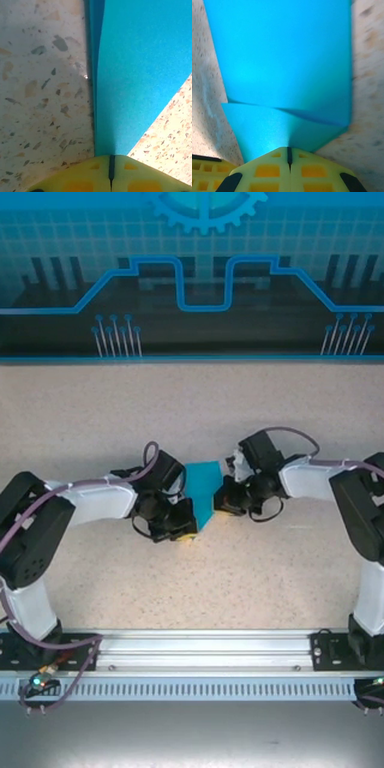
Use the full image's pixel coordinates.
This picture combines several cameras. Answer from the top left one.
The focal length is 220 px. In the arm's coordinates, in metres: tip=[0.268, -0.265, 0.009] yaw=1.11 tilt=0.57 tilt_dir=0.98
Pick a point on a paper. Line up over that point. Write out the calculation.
Paper: at (153, 48)
Spot straight below the gripper: (109, 162)
Offset right in the image: about 0.018 m
Offset up in the image: about 0.049 m
Image right, in the arm's axes = (cos(yaw), sin(yaw)) = (cos(1.11), sin(1.11)) = (0.445, 0.896)
Image up, in the arm's axes = (-sin(yaw), cos(yaw)) = (-0.896, 0.445)
Move = offset right * image right + offset up * image up = 0.018 * (0.445, 0.896) + 0.049 * (-0.896, 0.445) = (-0.036, 0.038) m
New position = tip + move = (0.268, -0.265) + (-0.036, 0.038) = (0.232, -0.227) m
Length of the move = sqrt((-0.036)^2 + 0.038^2) = 0.052 m
Lined up to begin with (within 0.02 m)? 0.052 >= 0.02, so no
